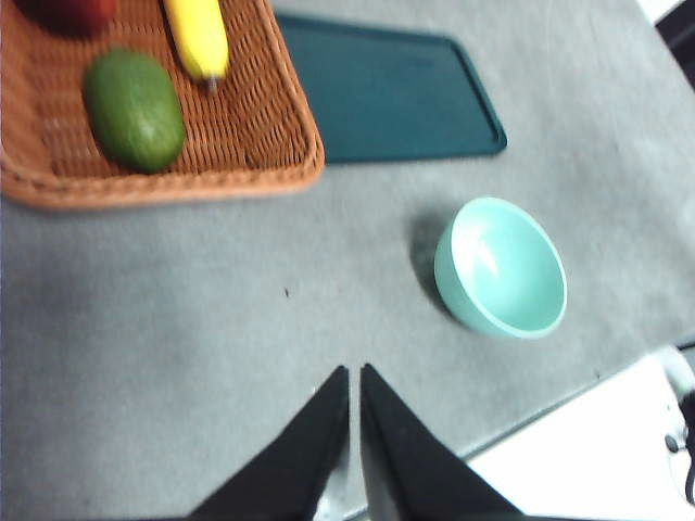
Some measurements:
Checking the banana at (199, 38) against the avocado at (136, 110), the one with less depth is the avocado.
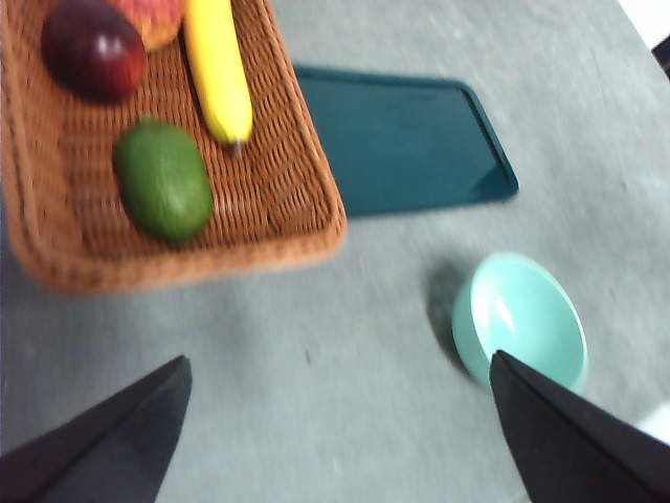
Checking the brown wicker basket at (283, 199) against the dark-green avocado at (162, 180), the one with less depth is the dark-green avocado.
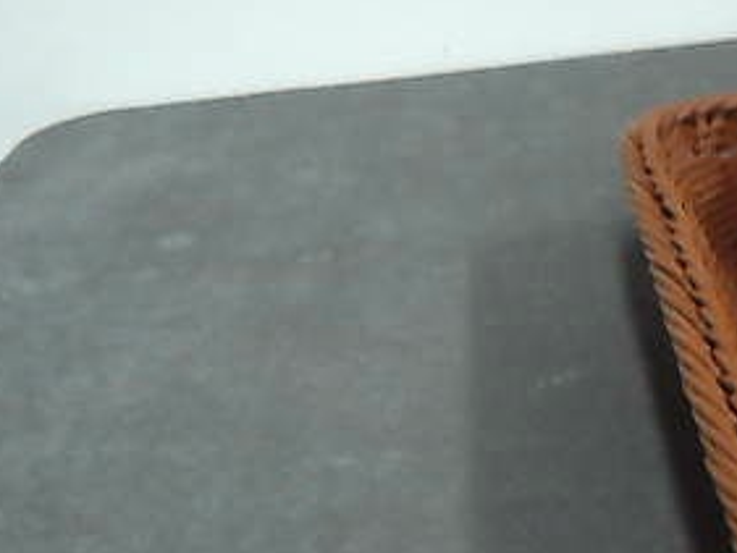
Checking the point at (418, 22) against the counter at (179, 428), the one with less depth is the counter at (179, 428).
